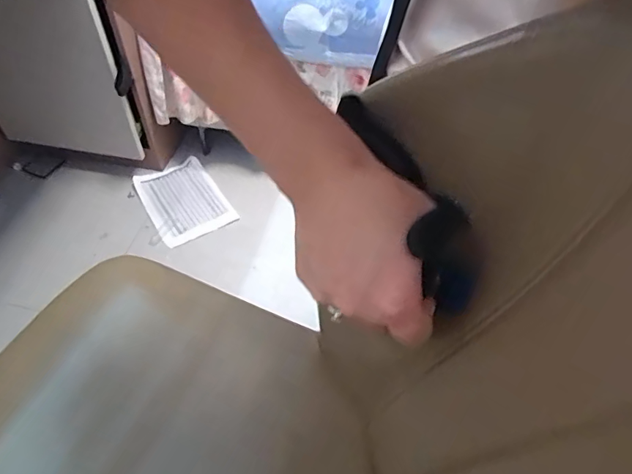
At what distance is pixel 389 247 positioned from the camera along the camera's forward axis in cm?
23.9

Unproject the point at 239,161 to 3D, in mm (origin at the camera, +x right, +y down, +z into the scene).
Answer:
(-252, -244, 1445)

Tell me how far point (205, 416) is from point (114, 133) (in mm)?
1056

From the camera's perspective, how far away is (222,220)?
120.3 centimetres

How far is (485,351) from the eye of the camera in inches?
9.94

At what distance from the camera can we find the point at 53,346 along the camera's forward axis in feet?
1.667

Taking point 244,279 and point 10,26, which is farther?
point 244,279

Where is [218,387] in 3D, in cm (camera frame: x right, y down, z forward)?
(-9.9, 15.2, 44.4)

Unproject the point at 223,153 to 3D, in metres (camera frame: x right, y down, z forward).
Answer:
(-0.296, -0.265, 1.413)

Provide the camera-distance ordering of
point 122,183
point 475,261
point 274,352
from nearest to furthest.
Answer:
1. point 475,261
2. point 274,352
3. point 122,183

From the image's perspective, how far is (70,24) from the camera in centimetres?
92.7

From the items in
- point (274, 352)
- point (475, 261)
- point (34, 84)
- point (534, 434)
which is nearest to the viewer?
point (534, 434)

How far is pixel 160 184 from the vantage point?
1288 mm

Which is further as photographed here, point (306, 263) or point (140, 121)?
point (140, 121)

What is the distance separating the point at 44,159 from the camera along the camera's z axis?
1.285 meters

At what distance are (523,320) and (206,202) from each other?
3.574 feet

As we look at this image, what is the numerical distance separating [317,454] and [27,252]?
45.36 inches

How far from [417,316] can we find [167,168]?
1.213 m

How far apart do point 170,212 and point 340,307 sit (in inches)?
41.32

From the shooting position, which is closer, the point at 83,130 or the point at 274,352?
the point at 274,352

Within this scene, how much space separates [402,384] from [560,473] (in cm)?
13.8

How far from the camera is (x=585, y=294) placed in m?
0.202

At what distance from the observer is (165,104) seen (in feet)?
3.859
